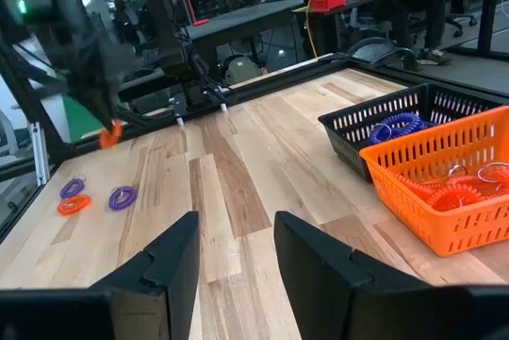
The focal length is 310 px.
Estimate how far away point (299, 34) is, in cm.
282.1
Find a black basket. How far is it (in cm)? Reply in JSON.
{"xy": [440, 104], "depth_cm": 38.0}
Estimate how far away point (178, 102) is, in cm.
77.0
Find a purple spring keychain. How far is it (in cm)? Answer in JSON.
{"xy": [123, 198], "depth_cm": 48.8}
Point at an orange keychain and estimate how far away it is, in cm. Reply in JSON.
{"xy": [72, 204], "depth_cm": 51.0}
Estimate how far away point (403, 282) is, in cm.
5.9
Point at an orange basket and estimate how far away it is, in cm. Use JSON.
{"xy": [467, 142], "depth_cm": 30.4}
